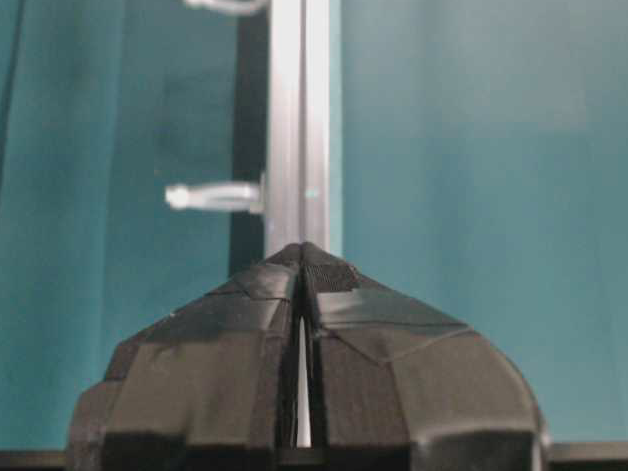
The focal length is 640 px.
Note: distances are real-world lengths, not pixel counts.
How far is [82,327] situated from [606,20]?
0.34 metres

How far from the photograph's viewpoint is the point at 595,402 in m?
0.33

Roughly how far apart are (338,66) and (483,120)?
88mm

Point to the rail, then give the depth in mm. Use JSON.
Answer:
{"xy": [299, 114], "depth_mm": 312}

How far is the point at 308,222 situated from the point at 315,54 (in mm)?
96

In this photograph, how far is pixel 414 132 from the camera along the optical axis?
1.174 feet

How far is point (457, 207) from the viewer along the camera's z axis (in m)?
0.35

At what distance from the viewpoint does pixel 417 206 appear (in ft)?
1.15

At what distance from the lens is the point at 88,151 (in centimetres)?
35.0

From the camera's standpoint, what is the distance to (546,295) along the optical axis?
339 millimetres

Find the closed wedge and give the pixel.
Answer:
[302, 252]

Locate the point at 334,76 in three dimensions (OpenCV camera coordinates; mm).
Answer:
(11, -89, 356)

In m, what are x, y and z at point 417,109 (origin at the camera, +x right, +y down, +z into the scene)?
(0.059, -0.071, 0.361)

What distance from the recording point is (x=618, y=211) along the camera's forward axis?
348 mm

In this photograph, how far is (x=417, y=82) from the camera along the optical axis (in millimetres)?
365

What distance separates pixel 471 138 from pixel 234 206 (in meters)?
0.14
